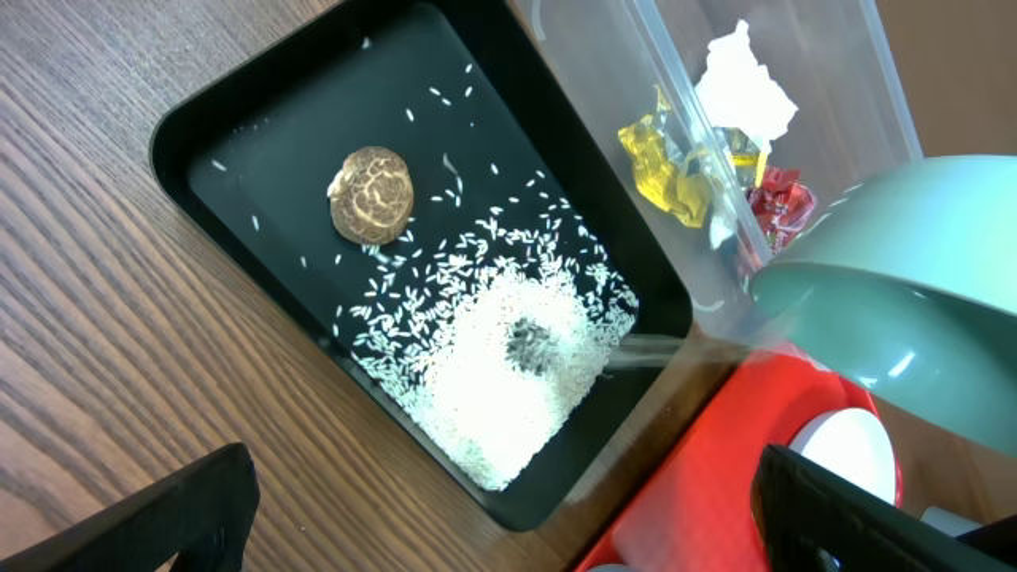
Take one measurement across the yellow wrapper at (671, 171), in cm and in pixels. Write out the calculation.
Actual span: about 7.0 cm
Edge pixels: (638, 123), (703, 219)
Apparent span = sqrt((703 - 638)^2 + (219 - 123)^2) = 116 px
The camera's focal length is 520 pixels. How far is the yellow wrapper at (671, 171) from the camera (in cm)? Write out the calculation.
Distance = focal length * actual span / apparent span = 520 * 7.0 / 116 = 31.4 cm
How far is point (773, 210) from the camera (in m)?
0.366
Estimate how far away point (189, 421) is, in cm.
23.9
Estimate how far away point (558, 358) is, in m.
0.334
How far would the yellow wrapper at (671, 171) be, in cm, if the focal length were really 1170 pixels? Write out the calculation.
Distance = focal length * actual span / apparent span = 1170 * 7.0 / 116 = 70.6 cm
